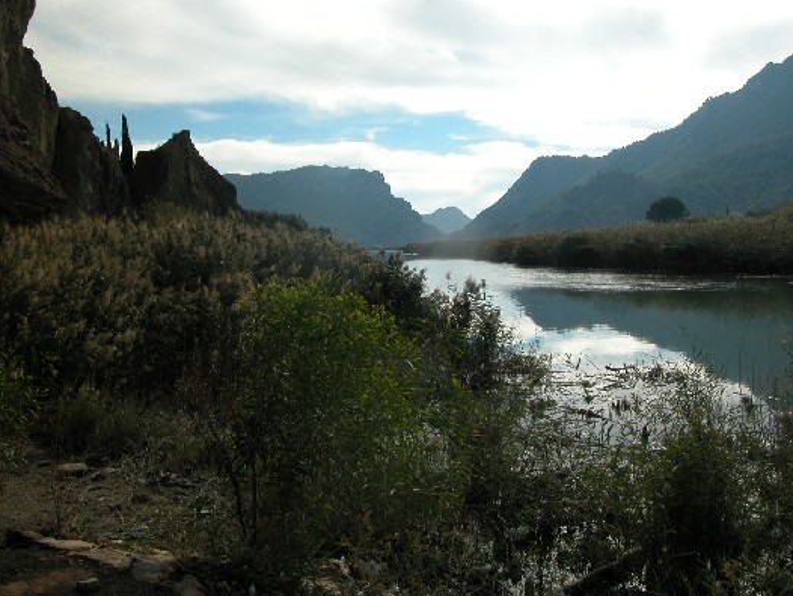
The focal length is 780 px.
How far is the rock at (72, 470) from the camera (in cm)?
668.4
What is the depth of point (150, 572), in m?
4.31
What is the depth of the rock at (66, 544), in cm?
460.2
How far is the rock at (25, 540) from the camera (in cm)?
458.6
